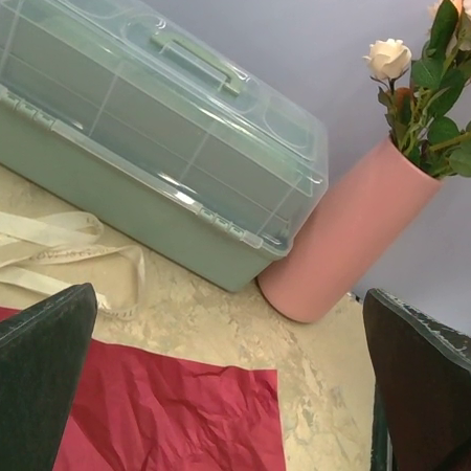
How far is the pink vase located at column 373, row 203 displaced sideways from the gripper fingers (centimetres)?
right 15.3 cm
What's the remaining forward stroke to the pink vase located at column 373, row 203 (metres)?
0.297 m
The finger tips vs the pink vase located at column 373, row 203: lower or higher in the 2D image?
lower
